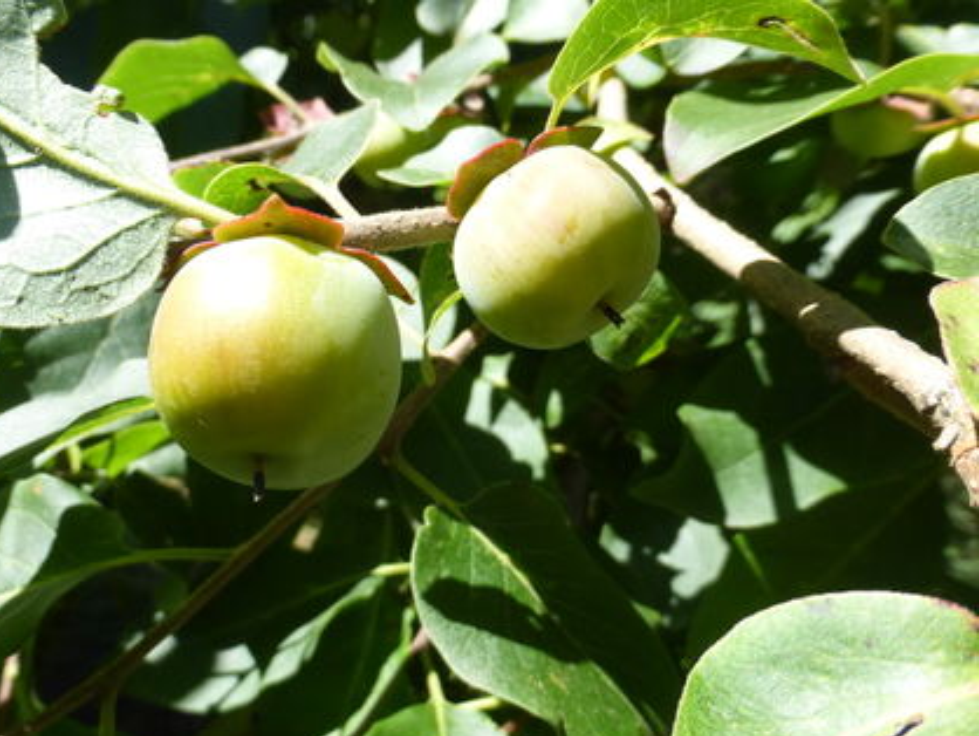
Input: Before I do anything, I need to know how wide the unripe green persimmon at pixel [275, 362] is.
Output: 1.8 inches.
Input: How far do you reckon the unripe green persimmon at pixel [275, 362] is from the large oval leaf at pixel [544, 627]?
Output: 4.1 inches.
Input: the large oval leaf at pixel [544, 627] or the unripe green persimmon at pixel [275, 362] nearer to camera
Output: The unripe green persimmon.
